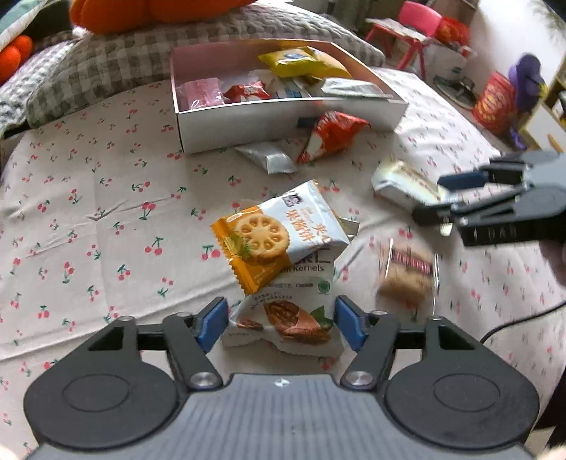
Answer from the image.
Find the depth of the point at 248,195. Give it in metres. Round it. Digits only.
0.21

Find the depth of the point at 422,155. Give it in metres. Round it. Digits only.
0.27

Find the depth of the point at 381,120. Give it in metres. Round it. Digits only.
0.26

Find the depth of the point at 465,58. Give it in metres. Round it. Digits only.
1.01

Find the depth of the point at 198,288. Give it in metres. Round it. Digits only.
0.17

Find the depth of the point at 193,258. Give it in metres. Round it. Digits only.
0.18

